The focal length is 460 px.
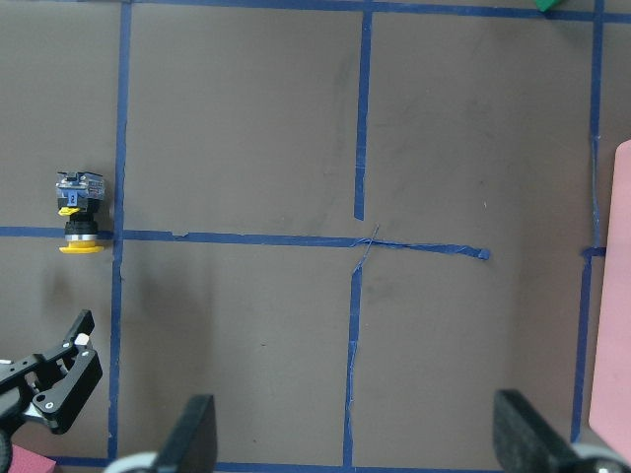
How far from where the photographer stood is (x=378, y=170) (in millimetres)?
459

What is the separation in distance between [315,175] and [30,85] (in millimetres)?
301

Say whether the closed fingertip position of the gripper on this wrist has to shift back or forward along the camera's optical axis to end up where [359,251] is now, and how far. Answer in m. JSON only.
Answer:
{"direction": "forward", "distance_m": 0.301}

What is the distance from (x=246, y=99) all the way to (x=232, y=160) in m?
0.06

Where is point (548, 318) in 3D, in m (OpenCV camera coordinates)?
(0.235, 0.082, 0.462)

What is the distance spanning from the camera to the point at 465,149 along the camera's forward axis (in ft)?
1.51

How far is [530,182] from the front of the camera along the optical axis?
0.46m

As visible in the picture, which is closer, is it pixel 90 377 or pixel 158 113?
pixel 90 377

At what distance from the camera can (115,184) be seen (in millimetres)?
460

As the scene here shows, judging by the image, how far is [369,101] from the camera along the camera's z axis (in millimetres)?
458

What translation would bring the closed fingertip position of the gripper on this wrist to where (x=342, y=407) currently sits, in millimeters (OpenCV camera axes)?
(14, 114, 303)

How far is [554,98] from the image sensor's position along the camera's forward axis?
458mm

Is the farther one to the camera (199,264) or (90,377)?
(199,264)

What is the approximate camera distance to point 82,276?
0.46 metres

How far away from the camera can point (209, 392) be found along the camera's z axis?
46.4 centimetres

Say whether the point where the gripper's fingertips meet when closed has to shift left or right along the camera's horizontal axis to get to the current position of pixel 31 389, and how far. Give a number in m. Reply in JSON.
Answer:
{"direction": "left", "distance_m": 0.224}

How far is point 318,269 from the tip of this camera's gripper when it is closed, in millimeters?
302

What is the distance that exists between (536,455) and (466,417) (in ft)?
1.26

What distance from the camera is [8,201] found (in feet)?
1.51

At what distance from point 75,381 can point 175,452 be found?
0.915ft

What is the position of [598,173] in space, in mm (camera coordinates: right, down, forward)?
(284, -65, 460)

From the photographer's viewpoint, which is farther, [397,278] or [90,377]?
[397,278]

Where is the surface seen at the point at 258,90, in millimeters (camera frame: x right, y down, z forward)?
(-58, -148, 457)

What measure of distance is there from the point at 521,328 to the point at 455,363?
74 millimetres

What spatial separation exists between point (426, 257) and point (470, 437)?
18.8 cm
